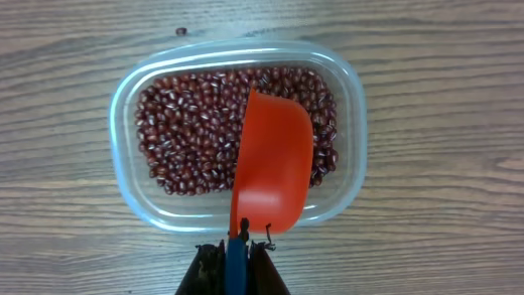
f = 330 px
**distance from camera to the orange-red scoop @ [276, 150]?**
12.4 cm

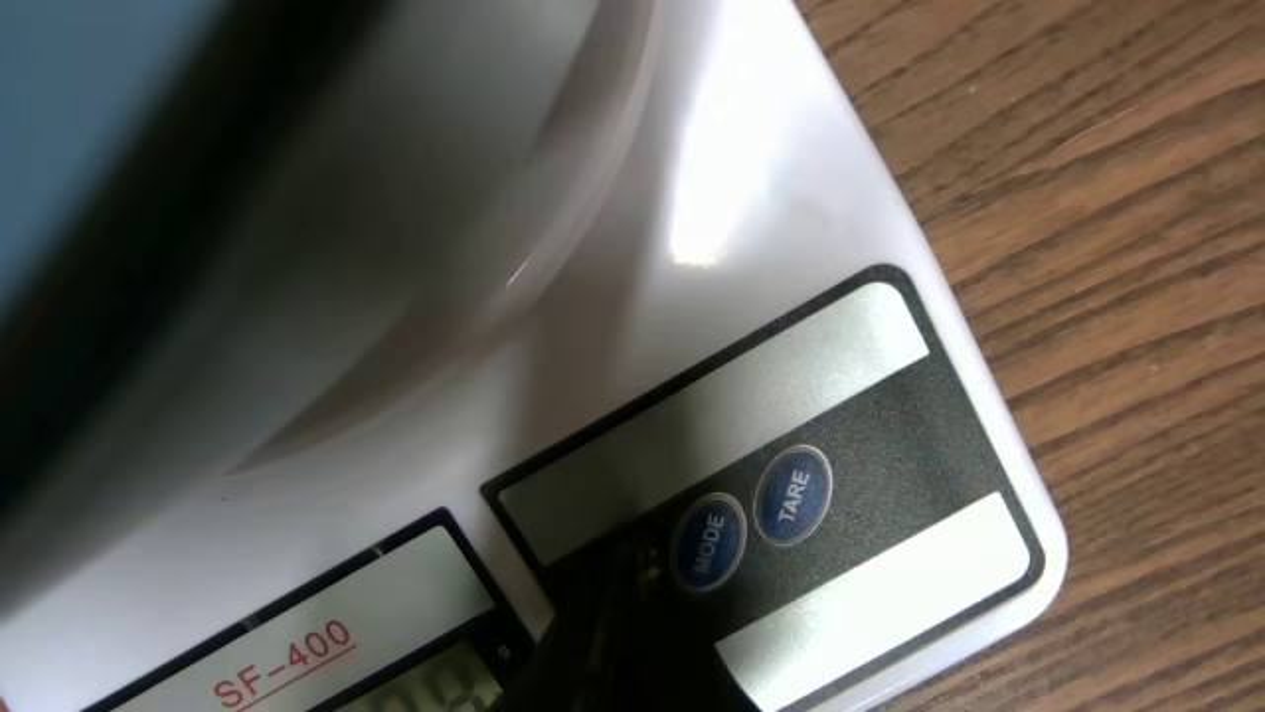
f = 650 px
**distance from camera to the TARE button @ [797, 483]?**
9.4 cm

